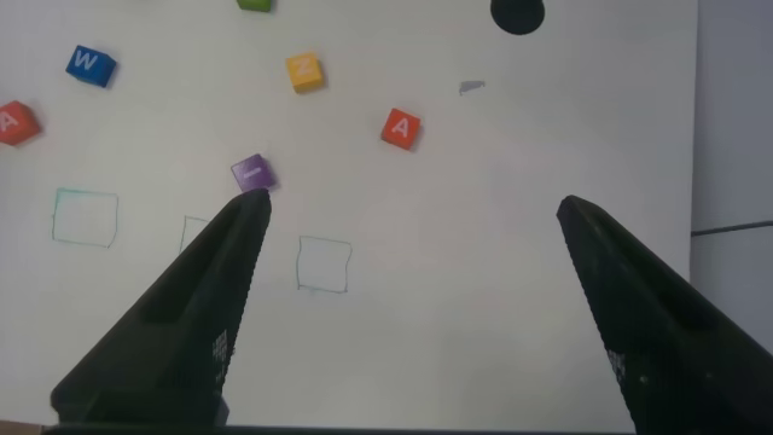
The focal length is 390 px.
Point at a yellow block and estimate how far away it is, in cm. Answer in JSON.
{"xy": [304, 70], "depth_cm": 37.9}
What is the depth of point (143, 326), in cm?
7.9
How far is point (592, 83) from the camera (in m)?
0.41
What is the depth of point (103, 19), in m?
0.39
